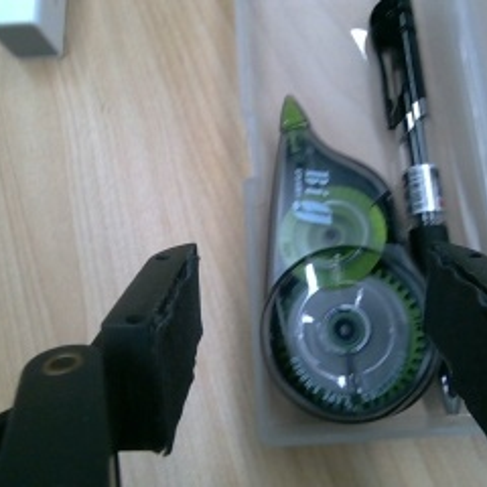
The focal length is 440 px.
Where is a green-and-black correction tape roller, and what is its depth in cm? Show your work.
Pixel: (350, 352)
Edge pixels: (349, 159), (349, 421)
Size in the image = 421 - 159 = 262 px
Real size ≈ 6.8 cm
Distance = focal length * real size / size in the image = 440 * 6.8 / 262 = 11.4 cm
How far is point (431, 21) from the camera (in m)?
0.164
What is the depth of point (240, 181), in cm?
15.2
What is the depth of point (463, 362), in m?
0.082
